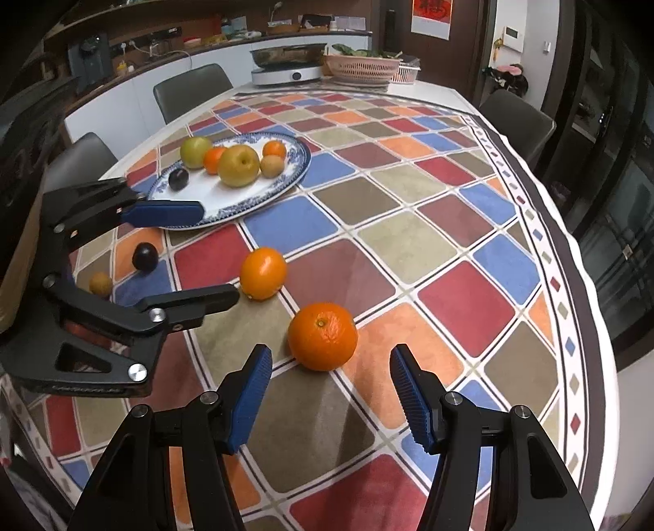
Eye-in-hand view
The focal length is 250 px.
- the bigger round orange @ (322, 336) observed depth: 13 cm
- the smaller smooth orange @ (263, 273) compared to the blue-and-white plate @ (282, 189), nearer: the smaller smooth orange
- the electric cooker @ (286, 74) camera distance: 56 cm
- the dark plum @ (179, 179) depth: 25 cm
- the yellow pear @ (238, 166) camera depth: 23 cm
